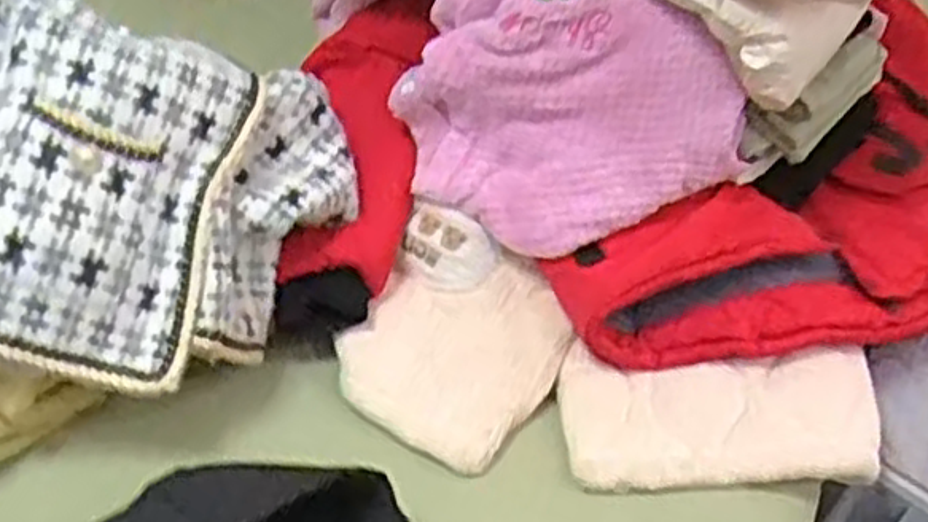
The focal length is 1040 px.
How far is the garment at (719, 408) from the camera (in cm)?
87.1
